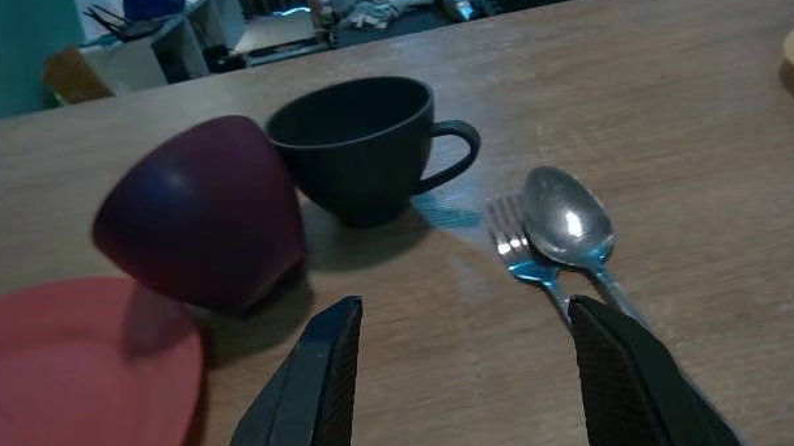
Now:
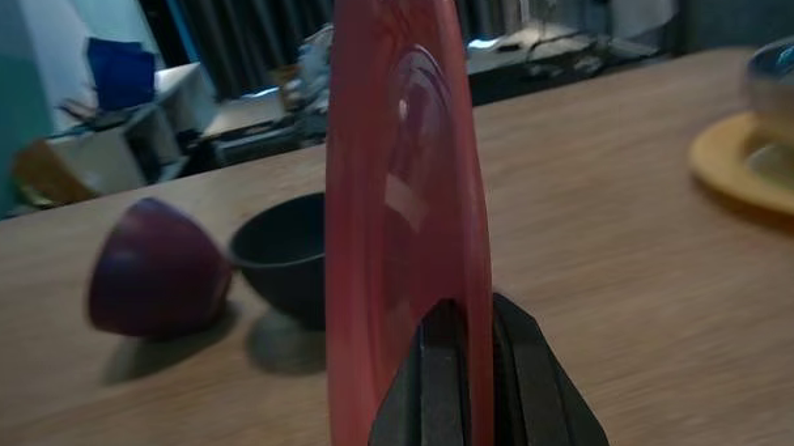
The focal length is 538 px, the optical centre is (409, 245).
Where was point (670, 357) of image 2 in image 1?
[759, 246]
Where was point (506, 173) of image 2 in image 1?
[568, 71]
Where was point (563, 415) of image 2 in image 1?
on the gripper
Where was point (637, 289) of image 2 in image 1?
[719, 182]
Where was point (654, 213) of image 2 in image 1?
[737, 110]
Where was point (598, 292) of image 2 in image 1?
[675, 183]
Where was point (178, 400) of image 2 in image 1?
hidden
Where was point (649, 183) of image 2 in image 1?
[730, 81]
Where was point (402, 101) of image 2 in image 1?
out of view
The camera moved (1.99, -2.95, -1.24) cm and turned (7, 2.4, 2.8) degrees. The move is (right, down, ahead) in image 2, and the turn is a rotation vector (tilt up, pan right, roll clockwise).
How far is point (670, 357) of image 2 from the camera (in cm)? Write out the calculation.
Match in image 1: (759, 246)
Lens distortion: small
Corrected for the turn = (759, 246) rotated by (-7, -2.4, -2.8) degrees = (731, 295)
Shift in y = 295 - 357 = -62 px
Pixels from centre = 295 - 245 = 50 px
Depth = (focal length · move down - pixels from centre · move ahead) / shift = (538 · (-2.95) - 50 · (-1.24)) / (-62) = (-1587.1 - (-62)) / (-62) = -1525.1 / (-62) = 24.6 cm
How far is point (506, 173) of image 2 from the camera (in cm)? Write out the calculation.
Match in image 1: (568, 71)
Lens distortion: small
Corrected for the turn = (568, 71) rotated by (-7, -2.4, -2.8) degrees = (532, 136)
Shift in y = 136 - 173 = -37 px
Pixels from centre = 136 - 245 = -109 px
Depth = (focal length · move down - pixels from centre · move ahead) / shift = (538 · (-2.95) - (-109) · (-1.24)) / (-37) = (-1587.1 - 135.16) / (-37) = -1722.26 / (-37) = 46.5 cm
